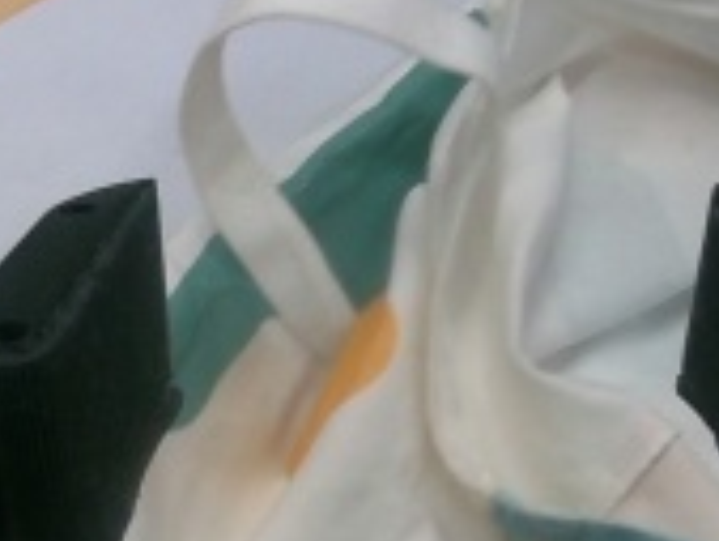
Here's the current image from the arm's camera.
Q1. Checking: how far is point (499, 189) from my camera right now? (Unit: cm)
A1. ~29.1 cm

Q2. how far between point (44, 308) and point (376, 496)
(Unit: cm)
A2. ~15.9 cm

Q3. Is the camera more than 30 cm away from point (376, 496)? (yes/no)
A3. no

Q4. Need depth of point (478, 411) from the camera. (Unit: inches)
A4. ~9.8 in

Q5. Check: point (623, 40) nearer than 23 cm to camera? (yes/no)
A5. no

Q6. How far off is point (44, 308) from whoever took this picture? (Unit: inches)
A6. ~3.2 in

